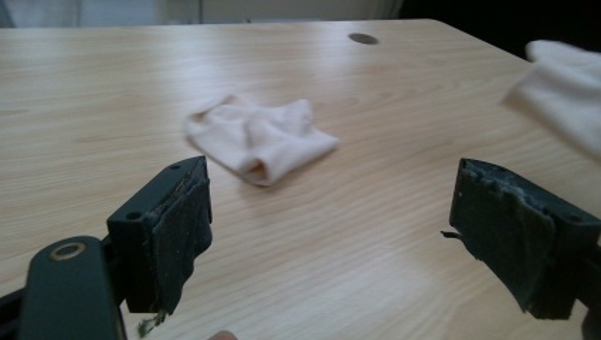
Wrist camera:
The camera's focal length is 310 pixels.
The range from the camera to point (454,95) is 37.3 centimeters.
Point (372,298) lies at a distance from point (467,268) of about 6.8 centimeters.
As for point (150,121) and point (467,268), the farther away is point (150,121).
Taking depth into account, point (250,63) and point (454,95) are 25.0 centimeters apart.
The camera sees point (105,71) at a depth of 30.8 centimeters.
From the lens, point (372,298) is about 16.6 centimeters away.
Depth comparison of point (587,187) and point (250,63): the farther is point (250,63).
